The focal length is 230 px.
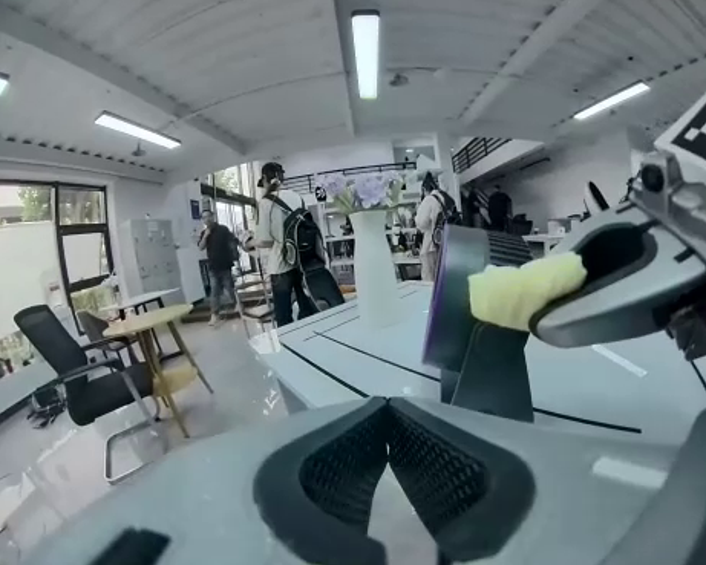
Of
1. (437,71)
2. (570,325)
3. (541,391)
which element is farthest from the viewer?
(437,71)

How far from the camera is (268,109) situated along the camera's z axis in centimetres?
260.1

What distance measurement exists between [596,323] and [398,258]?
2.746 meters

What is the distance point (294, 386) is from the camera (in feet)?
1.062

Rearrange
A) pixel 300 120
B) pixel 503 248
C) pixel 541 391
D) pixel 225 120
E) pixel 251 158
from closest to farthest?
pixel 503 248 → pixel 541 391 → pixel 225 120 → pixel 300 120 → pixel 251 158

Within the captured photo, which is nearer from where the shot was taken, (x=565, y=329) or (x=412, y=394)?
(x=565, y=329)

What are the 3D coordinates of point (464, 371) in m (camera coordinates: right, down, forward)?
(0.084, 0.069, 0.156)

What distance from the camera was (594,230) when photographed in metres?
0.106

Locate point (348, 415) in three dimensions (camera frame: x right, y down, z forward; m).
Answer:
(-0.003, 0.055, 0.088)

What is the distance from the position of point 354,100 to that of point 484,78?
5.643 ft

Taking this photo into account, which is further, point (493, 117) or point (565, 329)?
point (493, 117)

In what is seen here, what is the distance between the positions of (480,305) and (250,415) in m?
1.736

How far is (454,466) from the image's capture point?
2.28 inches

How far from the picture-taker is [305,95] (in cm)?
241.6

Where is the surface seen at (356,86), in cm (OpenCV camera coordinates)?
(-3.3, -228.0, 222.4)

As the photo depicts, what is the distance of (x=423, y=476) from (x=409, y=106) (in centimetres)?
390.9

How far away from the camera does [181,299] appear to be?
3628mm

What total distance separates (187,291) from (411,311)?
4502mm

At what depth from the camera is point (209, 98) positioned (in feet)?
6.841

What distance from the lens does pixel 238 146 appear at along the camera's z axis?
10.910 feet

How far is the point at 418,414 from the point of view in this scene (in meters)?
0.085

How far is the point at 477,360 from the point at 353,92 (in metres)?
3.260

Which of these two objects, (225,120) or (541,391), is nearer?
(541,391)
